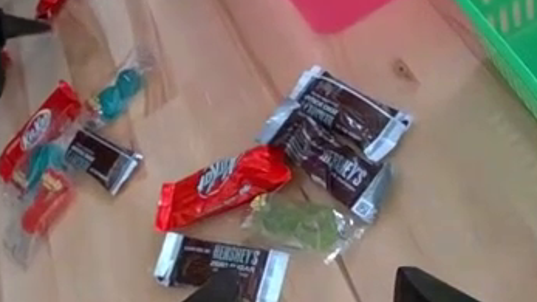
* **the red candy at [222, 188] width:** 0.028 m
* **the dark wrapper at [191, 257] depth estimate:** 0.290 m
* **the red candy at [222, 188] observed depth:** 0.287 m
